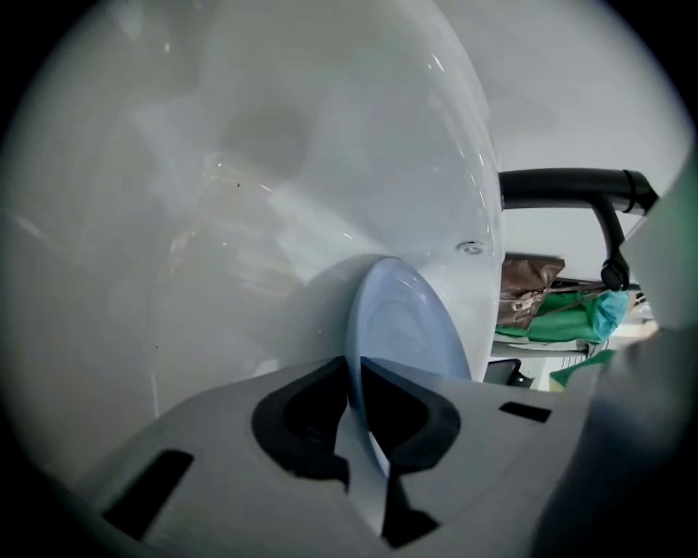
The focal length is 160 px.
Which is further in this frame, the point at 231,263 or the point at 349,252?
the point at 349,252

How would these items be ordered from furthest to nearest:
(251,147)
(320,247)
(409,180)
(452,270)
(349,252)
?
(452,270) → (349,252) → (320,247) → (409,180) → (251,147)

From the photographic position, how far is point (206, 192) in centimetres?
6.6

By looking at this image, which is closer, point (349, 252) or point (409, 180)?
point (409, 180)

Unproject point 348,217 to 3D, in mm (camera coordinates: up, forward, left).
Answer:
(48, 127, 1)

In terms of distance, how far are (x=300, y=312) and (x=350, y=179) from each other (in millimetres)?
97

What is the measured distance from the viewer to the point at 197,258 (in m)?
0.071

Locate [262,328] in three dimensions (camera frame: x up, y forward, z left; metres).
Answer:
(-0.034, 0.099, 0.058)

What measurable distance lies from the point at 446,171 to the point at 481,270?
0.604 ft

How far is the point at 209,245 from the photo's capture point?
74mm

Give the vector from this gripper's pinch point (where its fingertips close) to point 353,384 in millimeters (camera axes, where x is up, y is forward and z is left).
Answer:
(-15, -16, 5)

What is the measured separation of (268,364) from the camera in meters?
0.101

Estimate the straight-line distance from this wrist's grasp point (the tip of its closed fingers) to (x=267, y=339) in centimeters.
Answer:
6.5

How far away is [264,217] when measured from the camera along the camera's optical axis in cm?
9.3

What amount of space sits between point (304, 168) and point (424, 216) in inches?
3.63

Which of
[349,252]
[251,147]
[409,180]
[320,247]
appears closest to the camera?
[251,147]

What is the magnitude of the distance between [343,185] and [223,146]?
0.074 meters

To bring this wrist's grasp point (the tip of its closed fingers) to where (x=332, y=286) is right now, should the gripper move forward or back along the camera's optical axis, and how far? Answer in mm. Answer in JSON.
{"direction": "forward", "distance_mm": 25}

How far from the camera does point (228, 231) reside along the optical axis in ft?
0.263

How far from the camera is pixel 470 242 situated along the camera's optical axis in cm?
13.9

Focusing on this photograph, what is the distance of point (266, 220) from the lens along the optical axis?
94mm

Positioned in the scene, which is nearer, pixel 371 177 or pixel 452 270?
pixel 371 177

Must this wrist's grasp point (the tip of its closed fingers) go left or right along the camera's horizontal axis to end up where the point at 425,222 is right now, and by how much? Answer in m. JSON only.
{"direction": "right", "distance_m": 0.055}

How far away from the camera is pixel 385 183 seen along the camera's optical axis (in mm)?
93

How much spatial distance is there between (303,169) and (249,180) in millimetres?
33

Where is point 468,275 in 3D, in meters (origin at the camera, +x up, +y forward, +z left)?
(0.004, 0.218, -0.180)
